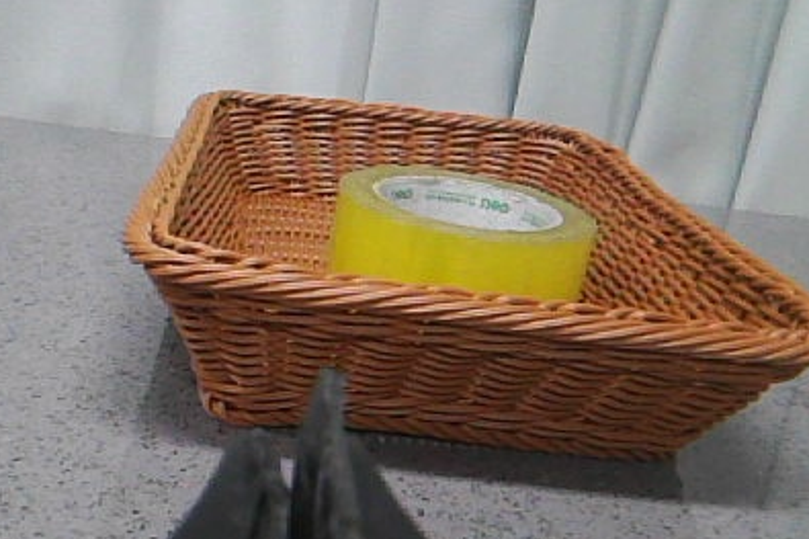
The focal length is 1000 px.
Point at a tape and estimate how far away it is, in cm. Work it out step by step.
Position in the image: (433, 226)
Endpoints: (336, 214), (592, 246)
Span in the image = √((592 - 336)² + (246 - 214)²) = 258 px
Real span ≈ 10.4 cm
Distance = focal length × real span / span in the image = 1000 × 10.4 / 258 = 40.3 cm
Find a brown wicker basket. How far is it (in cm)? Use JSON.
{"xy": [683, 324], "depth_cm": 31.2}
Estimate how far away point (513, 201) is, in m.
0.459
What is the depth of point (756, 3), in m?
0.764
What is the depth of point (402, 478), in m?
0.332
